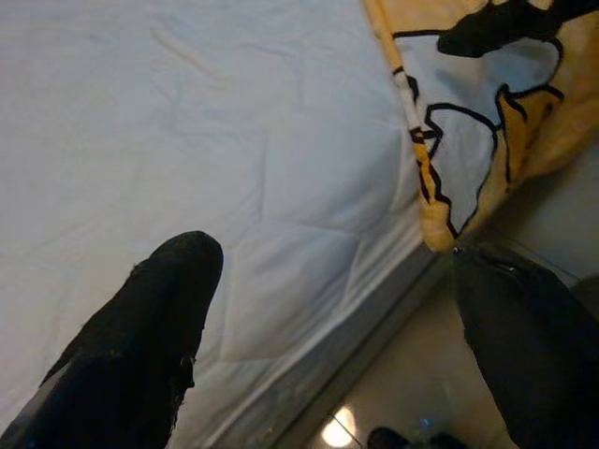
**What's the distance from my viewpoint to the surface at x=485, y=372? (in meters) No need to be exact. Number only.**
0.08

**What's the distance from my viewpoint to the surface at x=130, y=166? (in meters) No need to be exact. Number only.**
0.34

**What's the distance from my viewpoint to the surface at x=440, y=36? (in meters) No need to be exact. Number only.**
0.35

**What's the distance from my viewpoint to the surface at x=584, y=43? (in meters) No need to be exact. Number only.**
0.41

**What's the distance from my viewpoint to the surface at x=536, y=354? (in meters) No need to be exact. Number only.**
0.07

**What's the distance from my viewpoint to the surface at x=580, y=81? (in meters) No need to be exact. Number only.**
0.44

